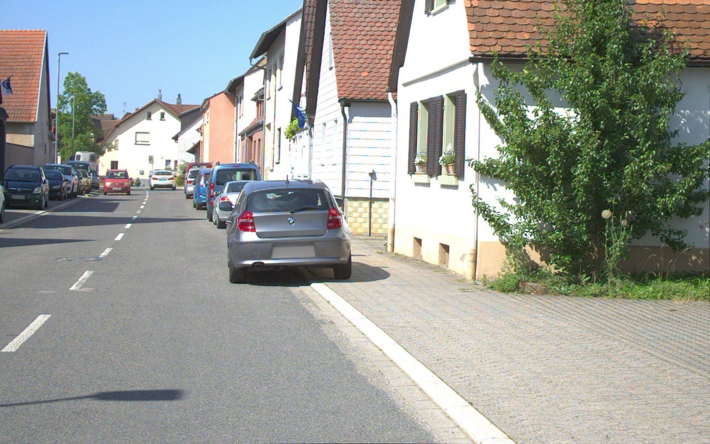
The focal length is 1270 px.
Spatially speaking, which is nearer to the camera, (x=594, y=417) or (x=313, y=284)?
(x=594, y=417)

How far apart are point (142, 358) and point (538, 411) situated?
3641mm

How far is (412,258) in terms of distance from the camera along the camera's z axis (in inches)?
844

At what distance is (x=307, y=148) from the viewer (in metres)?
44.9

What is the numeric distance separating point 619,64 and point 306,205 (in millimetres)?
4539

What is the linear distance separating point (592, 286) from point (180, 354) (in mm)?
7240

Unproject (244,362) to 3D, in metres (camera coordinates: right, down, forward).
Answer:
(-0.85, 1.12, 9.91)

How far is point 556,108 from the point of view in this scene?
16.2m

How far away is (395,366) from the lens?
980 cm

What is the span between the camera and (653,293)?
15772 millimetres

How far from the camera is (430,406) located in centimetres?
806

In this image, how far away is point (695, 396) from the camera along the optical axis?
27.4 ft

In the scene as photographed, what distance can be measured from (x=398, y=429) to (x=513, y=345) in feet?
11.9

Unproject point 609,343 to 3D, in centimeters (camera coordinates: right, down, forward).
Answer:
(222, 108, 1098)

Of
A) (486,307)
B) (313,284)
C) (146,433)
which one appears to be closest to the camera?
(146,433)

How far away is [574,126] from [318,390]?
8991 mm

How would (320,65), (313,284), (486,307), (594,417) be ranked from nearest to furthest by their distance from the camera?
1. (594,417)
2. (486,307)
3. (313,284)
4. (320,65)

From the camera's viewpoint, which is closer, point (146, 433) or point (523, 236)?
point (146, 433)

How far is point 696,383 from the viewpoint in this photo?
8.92 m

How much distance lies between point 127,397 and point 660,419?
3445 mm

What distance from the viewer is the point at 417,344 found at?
1082 cm

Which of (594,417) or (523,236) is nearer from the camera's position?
(594,417)

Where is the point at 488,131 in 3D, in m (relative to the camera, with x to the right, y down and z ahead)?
(1.90, -1.19, 17.71)
